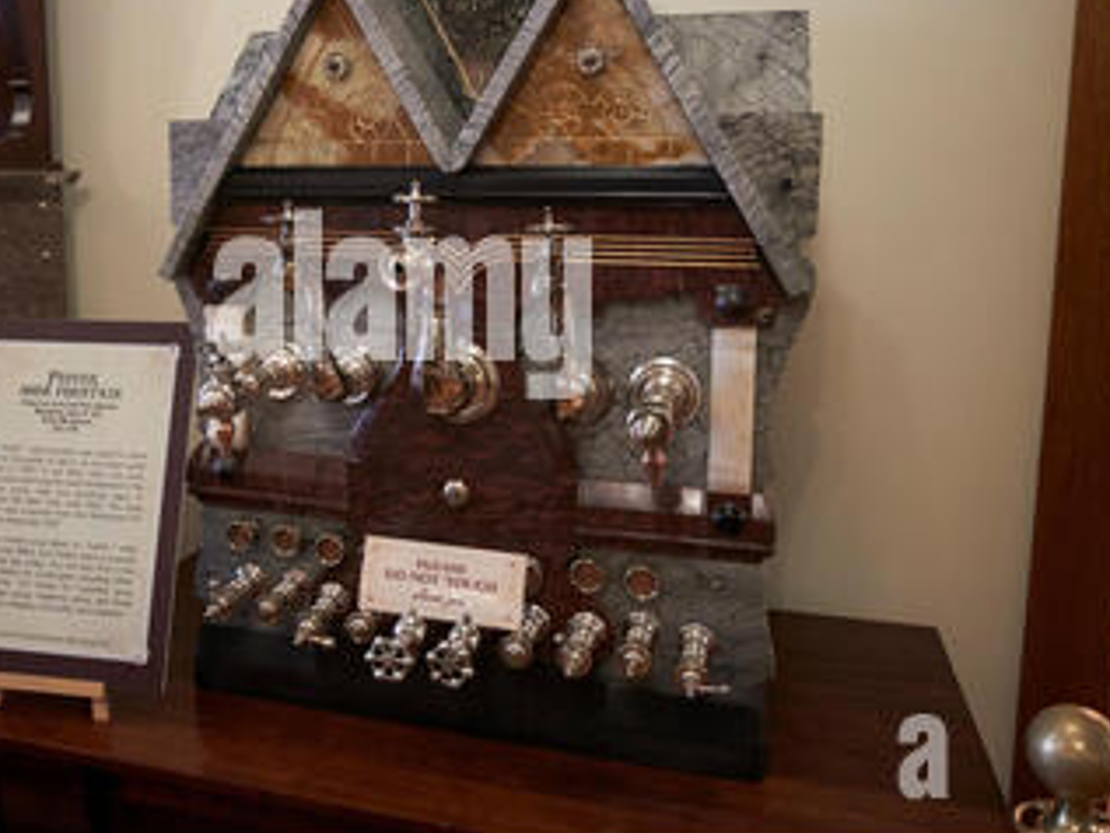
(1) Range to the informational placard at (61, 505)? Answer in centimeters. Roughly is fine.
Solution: 118 centimeters
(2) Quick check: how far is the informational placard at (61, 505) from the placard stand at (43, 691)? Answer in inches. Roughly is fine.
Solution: 7 inches
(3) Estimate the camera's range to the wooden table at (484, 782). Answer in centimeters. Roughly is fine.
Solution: 107 centimeters
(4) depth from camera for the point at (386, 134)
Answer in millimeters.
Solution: 1142 millimeters
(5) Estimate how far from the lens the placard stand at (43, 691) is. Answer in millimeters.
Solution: 1183 millimeters
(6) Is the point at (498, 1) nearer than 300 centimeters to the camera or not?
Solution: Yes
